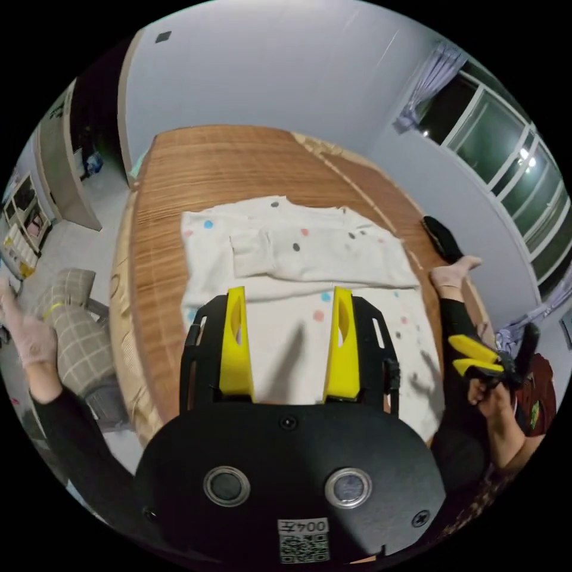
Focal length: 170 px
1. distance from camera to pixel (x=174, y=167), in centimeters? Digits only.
48.1
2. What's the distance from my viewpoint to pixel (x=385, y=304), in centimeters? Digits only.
45.7
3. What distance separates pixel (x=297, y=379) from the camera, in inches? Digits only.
11.8
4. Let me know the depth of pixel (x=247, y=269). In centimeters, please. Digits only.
35.6
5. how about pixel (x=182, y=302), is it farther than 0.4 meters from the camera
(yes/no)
no
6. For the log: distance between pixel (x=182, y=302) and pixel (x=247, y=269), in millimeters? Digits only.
151
